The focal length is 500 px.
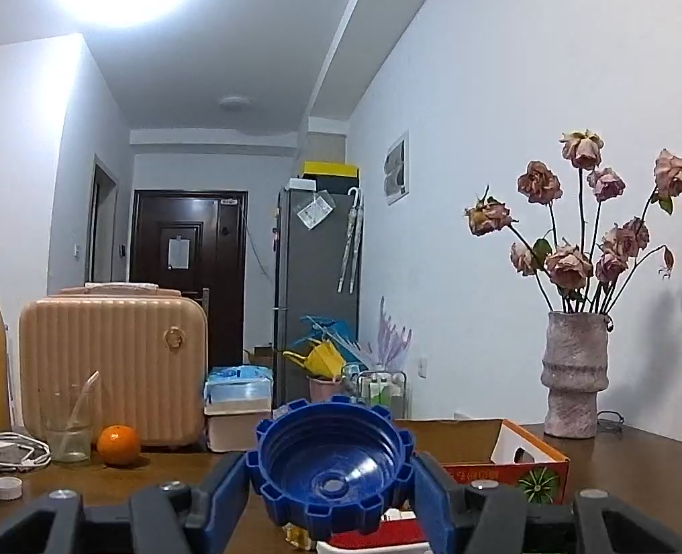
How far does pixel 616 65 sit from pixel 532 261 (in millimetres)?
623

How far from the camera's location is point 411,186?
2.530 metres

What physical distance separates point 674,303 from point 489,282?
85.4 cm

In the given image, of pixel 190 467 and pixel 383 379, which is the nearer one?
pixel 190 467

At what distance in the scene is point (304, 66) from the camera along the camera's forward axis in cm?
348.6

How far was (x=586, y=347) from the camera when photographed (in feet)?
2.764

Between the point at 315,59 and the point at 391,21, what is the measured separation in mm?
906

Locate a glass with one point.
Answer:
(68, 424)

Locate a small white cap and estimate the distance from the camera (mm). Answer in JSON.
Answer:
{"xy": [6, 487], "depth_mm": 448}

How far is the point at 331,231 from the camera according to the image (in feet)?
11.377

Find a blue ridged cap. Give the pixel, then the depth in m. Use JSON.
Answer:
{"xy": [333, 471], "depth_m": 0.150}

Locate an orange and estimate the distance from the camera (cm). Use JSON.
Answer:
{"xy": [119, 445], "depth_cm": 61.2}

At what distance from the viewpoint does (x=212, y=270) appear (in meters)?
4.988

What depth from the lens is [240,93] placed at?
394.7 cm

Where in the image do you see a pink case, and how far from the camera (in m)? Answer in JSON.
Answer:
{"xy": [112, 363], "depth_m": 0.687}

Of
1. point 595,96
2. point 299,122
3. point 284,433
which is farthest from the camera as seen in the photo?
point 299,122

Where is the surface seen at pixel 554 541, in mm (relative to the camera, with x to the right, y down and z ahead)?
(46, 54, 88)

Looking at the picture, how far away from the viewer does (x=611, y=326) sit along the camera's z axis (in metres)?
0.858

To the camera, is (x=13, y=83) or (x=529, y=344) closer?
(x=529, y=344)

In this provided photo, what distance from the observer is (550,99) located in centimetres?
131.5

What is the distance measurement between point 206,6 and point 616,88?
244.2cm

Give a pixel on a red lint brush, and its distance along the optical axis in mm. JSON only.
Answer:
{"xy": [374, 548], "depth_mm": 380}

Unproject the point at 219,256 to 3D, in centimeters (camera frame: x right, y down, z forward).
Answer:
(-123.4, -21.9, 501.4)
